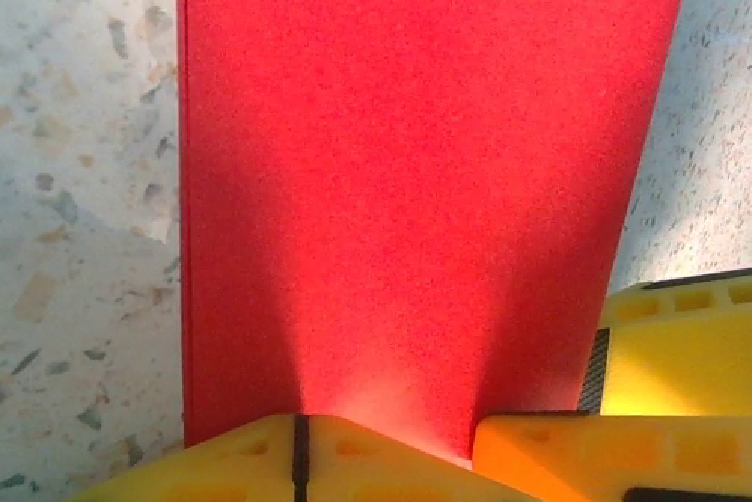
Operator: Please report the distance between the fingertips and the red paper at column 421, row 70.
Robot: 2.4 inches
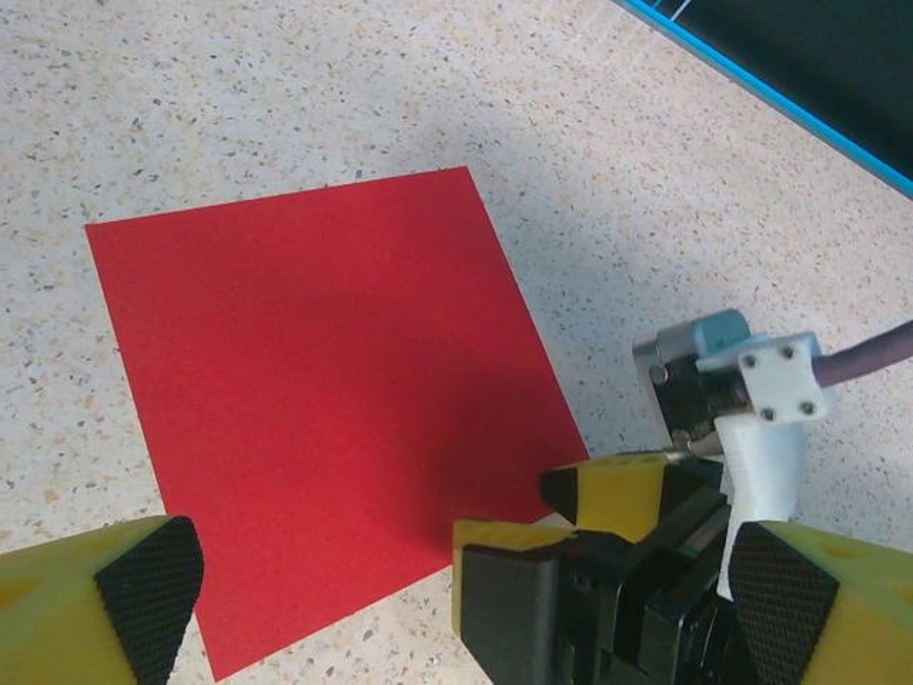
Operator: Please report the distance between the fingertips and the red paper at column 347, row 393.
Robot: 6.6 inches
